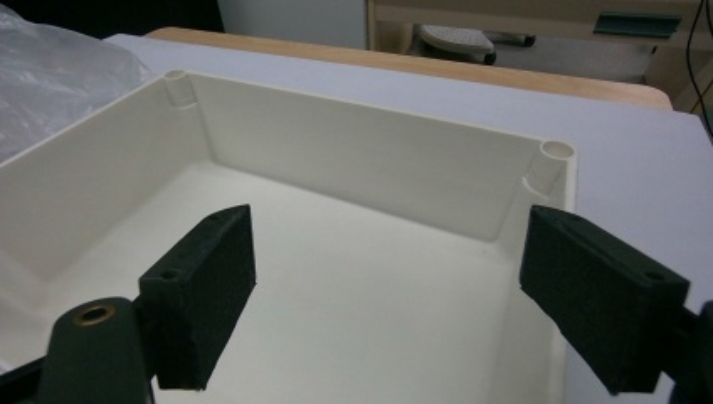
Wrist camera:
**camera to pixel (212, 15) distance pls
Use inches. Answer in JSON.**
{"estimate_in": 55}

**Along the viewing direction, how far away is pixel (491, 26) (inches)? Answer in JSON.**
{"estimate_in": 50}

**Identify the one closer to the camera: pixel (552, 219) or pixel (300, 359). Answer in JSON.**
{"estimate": "pixel (552, 219)"}

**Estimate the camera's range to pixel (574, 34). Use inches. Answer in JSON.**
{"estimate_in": 47}

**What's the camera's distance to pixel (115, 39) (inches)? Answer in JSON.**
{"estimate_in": 23}

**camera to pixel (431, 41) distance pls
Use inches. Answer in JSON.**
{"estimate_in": 70}

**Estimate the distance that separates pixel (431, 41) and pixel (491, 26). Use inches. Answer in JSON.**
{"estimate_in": 21}

